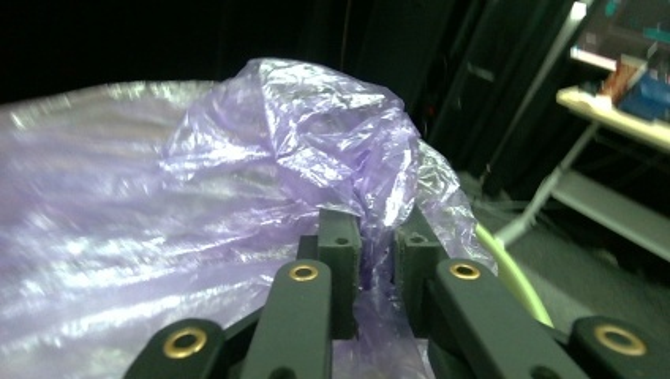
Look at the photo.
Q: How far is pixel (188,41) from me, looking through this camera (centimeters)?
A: 127.1 centimeters
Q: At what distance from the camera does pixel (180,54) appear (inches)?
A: 50.1 inches
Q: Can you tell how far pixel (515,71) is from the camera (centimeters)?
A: 181.0 centimeters
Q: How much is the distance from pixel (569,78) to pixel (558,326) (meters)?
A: 1.122 meters
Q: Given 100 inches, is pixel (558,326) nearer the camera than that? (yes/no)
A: yes
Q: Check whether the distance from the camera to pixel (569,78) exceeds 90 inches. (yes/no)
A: no
